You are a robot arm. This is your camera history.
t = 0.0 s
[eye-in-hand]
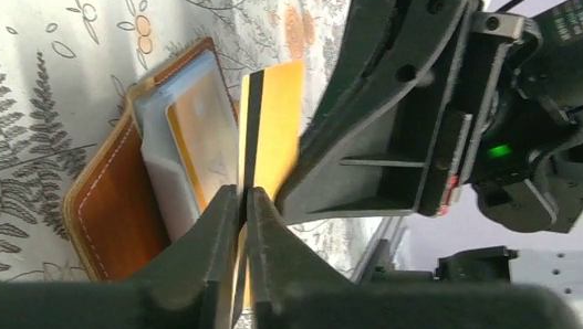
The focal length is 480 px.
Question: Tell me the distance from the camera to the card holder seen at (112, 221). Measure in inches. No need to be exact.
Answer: 6 in

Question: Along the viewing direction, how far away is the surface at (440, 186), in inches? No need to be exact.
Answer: 9 in

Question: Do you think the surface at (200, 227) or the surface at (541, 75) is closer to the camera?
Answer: The surface at (200, 227)

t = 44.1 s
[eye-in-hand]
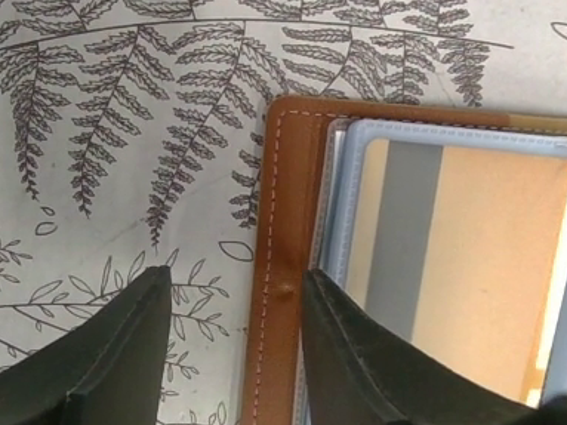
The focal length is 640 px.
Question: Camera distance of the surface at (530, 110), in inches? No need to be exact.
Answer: 6 in

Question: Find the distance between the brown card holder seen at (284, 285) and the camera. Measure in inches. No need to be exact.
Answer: 6 in

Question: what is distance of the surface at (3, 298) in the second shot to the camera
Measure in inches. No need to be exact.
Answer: 6 in

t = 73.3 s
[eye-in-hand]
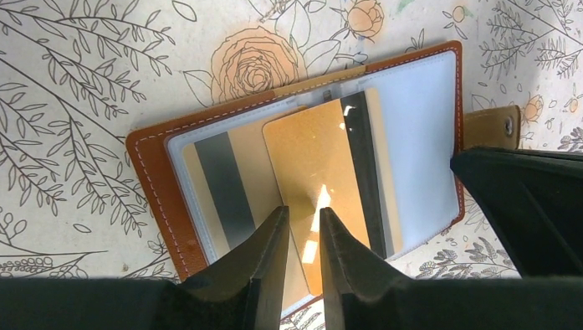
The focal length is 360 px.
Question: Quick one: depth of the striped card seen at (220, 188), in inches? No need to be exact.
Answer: 5 in

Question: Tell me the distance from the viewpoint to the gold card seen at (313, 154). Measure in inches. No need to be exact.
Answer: 6 in

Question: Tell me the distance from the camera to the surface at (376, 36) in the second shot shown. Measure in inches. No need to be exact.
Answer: 6 in

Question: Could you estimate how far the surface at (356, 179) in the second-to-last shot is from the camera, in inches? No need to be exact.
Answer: 6 in

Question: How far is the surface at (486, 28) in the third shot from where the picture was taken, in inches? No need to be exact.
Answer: 7 in

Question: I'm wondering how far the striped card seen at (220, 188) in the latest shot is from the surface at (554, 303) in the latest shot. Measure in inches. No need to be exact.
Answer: 5 in

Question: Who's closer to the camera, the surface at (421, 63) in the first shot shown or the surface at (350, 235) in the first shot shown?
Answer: The surface at (421, 63) in the first shot shown

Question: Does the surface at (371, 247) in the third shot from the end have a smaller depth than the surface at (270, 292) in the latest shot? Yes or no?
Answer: No

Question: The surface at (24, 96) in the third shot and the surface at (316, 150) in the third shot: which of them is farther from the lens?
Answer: The surface at (316, 150) in the third shot

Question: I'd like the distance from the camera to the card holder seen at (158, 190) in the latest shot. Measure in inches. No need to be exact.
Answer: 5 in

